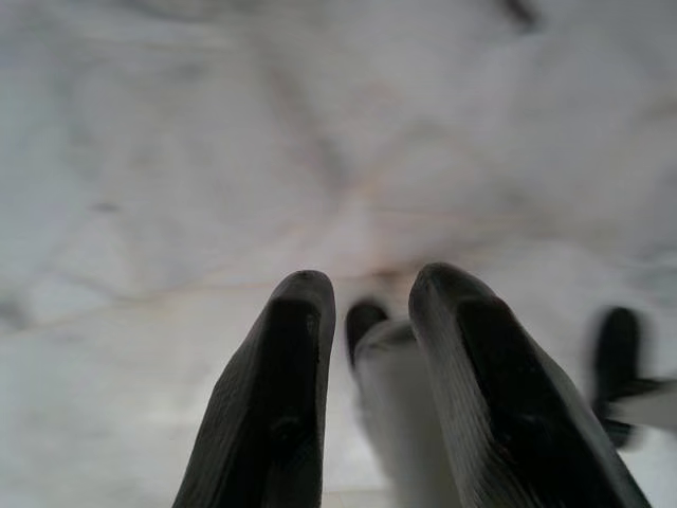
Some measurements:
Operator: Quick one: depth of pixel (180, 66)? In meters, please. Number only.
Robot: 0.734
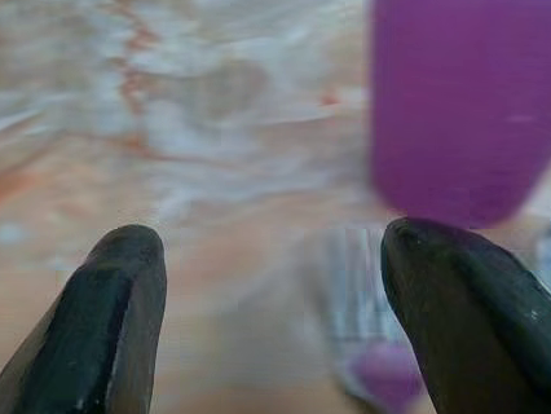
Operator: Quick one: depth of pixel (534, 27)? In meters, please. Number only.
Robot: 0.128
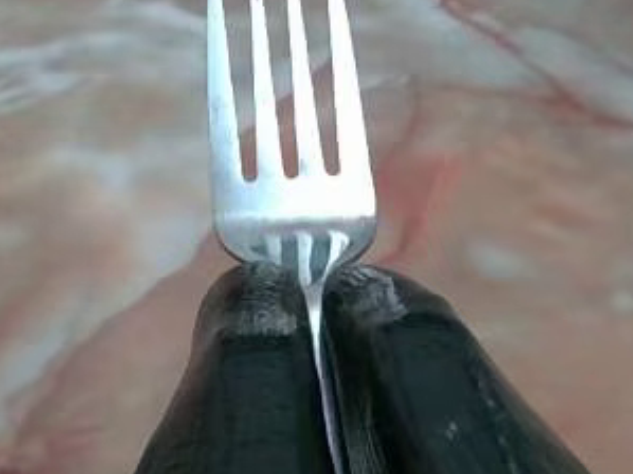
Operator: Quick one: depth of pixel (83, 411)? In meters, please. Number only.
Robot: 0.150
